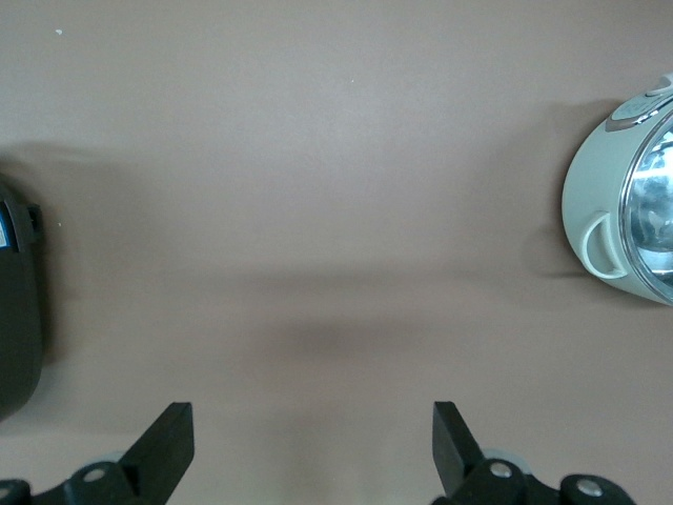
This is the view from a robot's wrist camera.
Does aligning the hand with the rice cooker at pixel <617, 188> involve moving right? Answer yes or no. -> yes
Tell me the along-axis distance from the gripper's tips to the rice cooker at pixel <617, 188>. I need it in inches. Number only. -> 10.1
